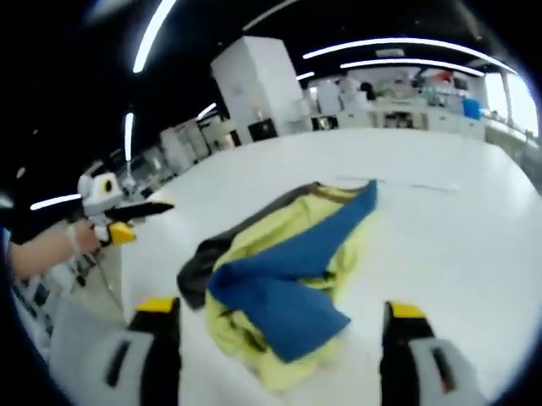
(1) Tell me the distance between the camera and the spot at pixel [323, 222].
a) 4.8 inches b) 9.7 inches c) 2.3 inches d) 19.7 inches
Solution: b) 9.7 inches
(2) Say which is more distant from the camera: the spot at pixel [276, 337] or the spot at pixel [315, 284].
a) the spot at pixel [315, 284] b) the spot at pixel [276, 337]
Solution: a) the spot at pixel [315, 284]
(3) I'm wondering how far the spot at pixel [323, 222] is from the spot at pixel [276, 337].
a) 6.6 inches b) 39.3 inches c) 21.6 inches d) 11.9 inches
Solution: a) 6.6 inches
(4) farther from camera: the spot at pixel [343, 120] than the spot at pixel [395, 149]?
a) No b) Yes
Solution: b) Yes
